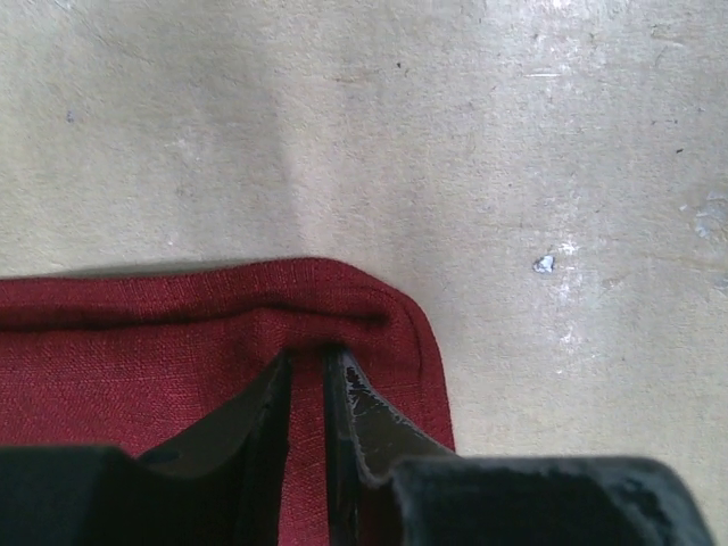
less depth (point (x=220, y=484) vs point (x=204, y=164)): point (x=220, y=484)
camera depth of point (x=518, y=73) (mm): 126
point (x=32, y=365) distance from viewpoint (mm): 141
